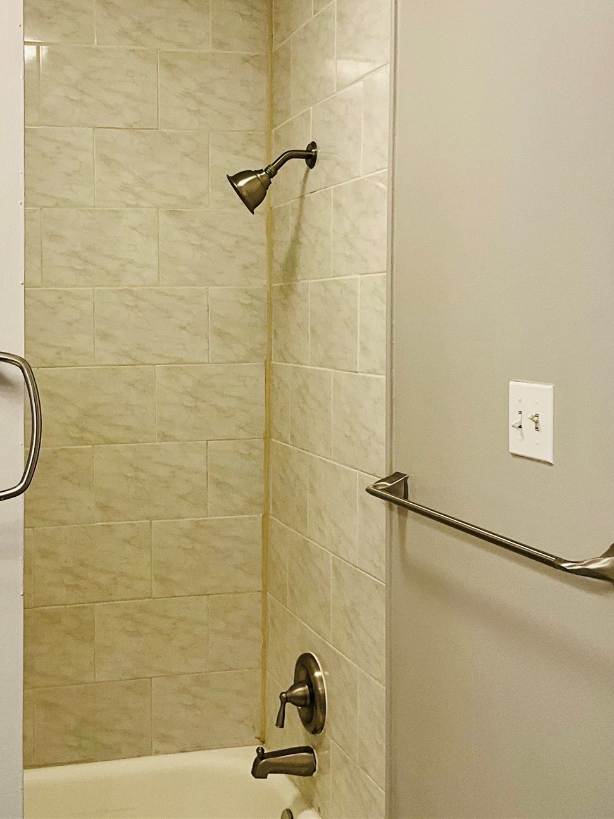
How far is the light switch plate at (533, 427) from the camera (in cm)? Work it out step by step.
Edge pixels: (531, 382), (531, 458)
Actual size ~ 11.3 cm
Size in pixels = 458 - 382 = 76 px
Focal length ~ 1090 px
Depth = focal length * actual size / size in pixels = 1090 * 11.3 / 76 = 162.1 cm
